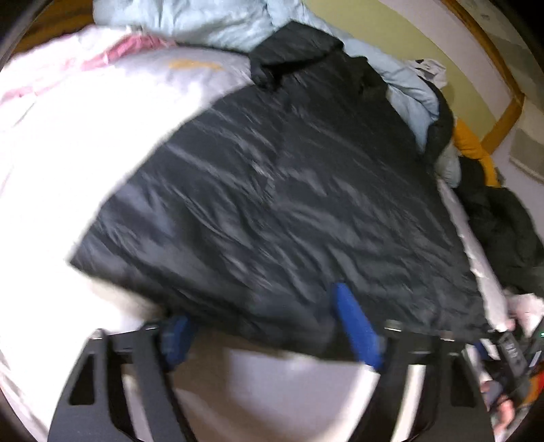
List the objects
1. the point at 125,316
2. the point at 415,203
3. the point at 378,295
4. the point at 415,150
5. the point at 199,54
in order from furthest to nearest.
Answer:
the point at 415,150 → the point at 199,54 → the point at 415,203 → the point at 378,295 → the point at 125,316

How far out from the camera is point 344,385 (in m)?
0.109

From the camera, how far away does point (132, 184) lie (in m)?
0.136

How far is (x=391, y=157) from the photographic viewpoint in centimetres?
39.5

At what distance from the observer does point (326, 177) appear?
0.757 feet

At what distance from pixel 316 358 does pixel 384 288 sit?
0.095 meters

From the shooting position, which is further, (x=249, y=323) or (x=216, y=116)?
(x=216, y=116)

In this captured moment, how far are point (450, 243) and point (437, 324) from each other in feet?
0.679

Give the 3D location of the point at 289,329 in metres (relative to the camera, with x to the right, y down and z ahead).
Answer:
(0.012, 0.064, 0.120)

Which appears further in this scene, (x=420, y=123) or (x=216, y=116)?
(x=420, y=123)

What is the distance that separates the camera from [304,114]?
326 mm

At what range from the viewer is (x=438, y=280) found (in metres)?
0.203

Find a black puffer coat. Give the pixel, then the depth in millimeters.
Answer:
[279, 211], 172 millimeters

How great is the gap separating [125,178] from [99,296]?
96 millimetres

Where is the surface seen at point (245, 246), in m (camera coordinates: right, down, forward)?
(-0.017, 0.013, 0.143)

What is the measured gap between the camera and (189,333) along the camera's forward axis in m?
0.081

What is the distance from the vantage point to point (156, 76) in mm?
265

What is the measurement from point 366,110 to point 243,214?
0.561 metres
